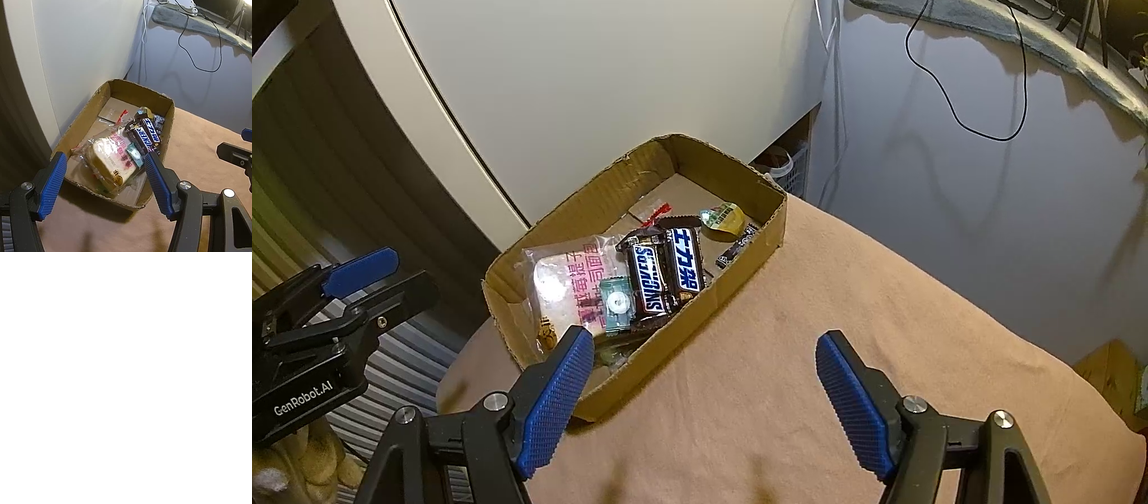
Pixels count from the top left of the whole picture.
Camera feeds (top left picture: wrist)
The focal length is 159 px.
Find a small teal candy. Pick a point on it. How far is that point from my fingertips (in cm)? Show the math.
Where the fingertips would meet: at (105, 155), depth: about 13.1 cm
Small teal candy: at (134, 155), depth: about 26.2 cm
Ahead = object depth - fingertip depth = 26.2 - 13.1 = 13.1 cm
Right of the fingertips: about 5.0 cm
Down from the fingertips: about 3.6 cm
Distance = sqrt(ahead^2 + right^2 + down^2) = sqrt(13.1^2 + 5.0^2 + 3.6^2) = 14.5 cm
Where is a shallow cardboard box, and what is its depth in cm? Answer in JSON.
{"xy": [166, 132], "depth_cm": 30.7}
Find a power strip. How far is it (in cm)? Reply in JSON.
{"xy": [181, 3], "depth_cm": 51.0}
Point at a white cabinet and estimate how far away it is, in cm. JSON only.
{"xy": [70, 19], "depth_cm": 19.8}
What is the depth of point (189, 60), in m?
0.67
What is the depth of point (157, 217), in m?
0.23
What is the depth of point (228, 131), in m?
0.38
